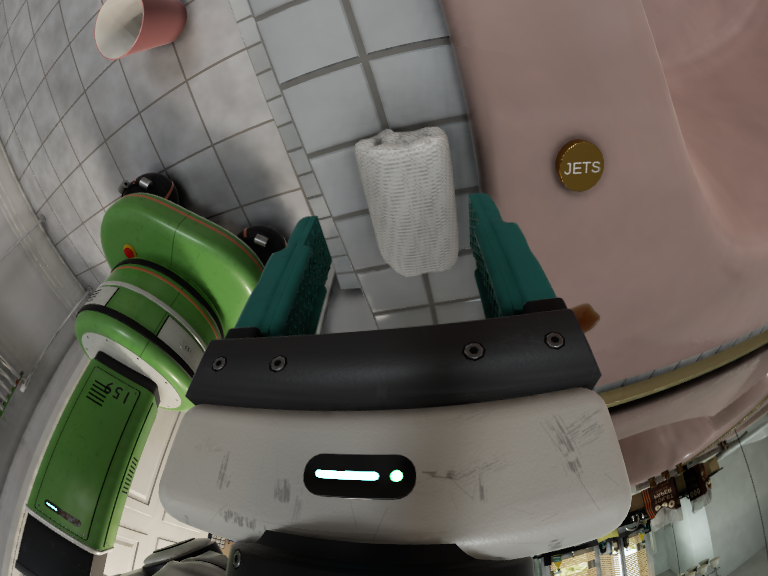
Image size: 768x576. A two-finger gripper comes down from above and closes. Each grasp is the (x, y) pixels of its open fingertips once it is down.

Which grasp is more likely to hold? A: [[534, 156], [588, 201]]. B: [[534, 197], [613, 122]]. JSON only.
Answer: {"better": "B", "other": "slips"}

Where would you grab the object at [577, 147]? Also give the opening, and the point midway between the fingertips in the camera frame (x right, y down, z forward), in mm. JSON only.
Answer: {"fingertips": [[555, 197], [599, 130]], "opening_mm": 57, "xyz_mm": [127, -82, 167]}

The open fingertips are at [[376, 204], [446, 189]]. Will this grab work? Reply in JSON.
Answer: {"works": false, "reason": "too_narrow"}

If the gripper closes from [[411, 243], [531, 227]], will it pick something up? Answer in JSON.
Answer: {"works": false, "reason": "finger_hits_object"}

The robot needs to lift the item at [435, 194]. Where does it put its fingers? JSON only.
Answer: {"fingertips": [[355, 206], [467, 188]]}

